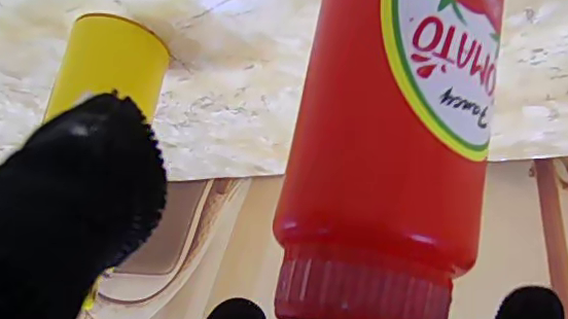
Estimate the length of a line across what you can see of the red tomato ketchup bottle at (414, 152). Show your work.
Actual span ≈ 4.3 cm
Opposite edges: (292, 139), (486, 161)
Span in pixels = √((486 − 292)² + (161 − 139)²) = 195 px
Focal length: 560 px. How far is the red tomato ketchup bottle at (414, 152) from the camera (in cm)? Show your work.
Distance = focal length × actual span / span in pixels = 560 × 4.3 / 195 = 12.3 cm
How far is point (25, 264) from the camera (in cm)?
6.1
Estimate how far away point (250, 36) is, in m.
0.257
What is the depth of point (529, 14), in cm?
21.1
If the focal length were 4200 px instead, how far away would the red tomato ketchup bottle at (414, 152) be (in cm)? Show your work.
Distance = focal length × actual span / span in pixels = 4200 × 4.3 / 195 = 92.6 cm
